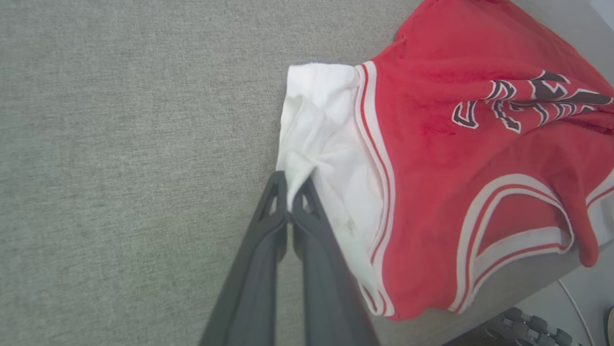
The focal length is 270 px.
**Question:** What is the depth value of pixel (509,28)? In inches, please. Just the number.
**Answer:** 10.9

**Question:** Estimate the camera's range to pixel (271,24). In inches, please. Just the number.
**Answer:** 7.9

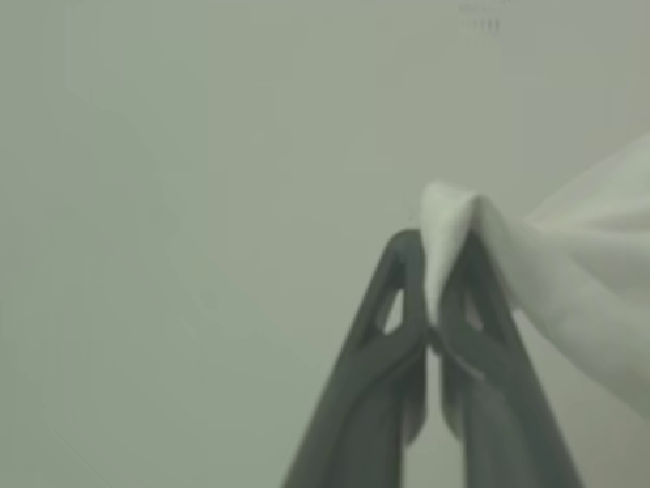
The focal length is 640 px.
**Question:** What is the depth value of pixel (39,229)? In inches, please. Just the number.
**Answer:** 15.6

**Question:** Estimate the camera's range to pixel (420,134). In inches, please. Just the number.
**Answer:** 11.6

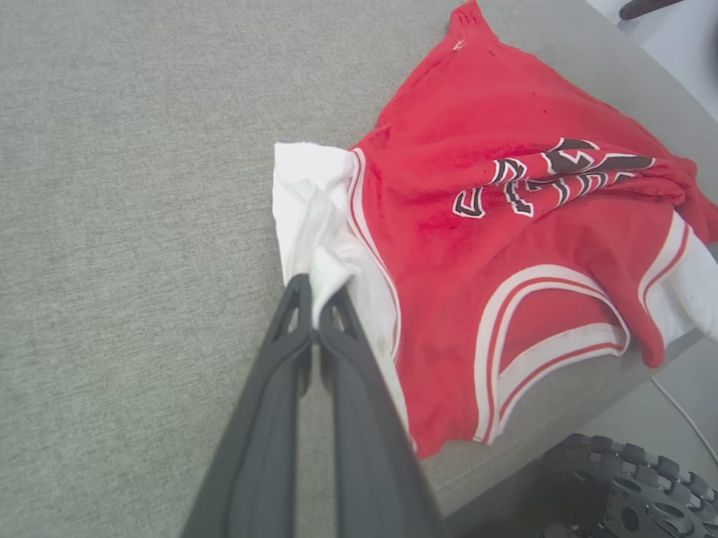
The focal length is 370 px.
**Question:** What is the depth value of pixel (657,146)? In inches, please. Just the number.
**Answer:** 13.5

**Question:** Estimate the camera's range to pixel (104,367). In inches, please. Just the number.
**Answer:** 6.4

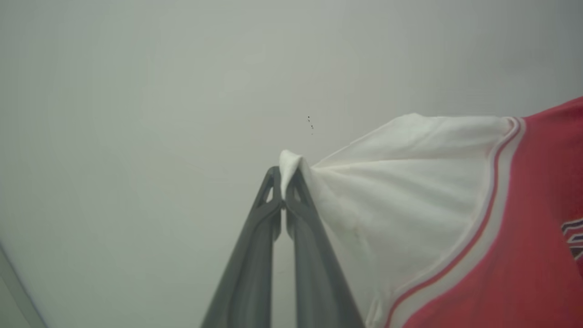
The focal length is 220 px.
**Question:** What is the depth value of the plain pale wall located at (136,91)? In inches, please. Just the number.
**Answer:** 20.8

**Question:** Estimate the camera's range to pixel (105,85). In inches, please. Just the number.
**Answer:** 19.8

